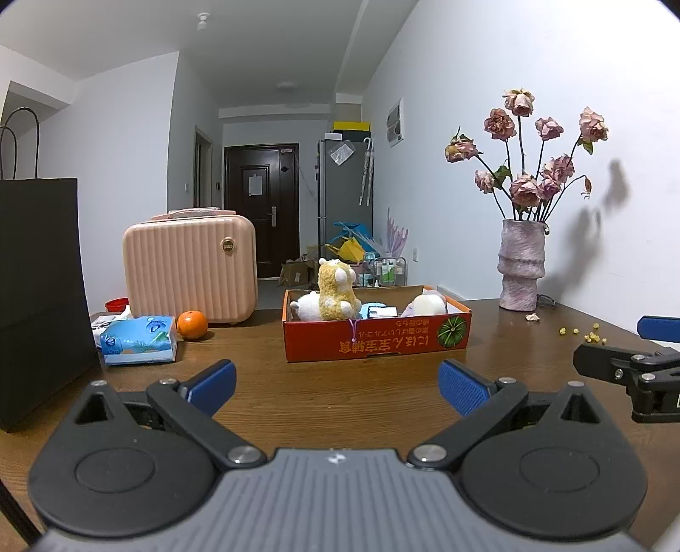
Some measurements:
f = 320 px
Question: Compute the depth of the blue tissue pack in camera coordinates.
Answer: 45 cm or so.

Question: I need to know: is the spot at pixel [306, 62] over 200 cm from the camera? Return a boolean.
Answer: True

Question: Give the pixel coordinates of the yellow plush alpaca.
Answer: [337, 290]

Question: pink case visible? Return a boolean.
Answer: True

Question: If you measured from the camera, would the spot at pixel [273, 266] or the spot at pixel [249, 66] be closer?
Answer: That would be the spot at pixel [249, 66].

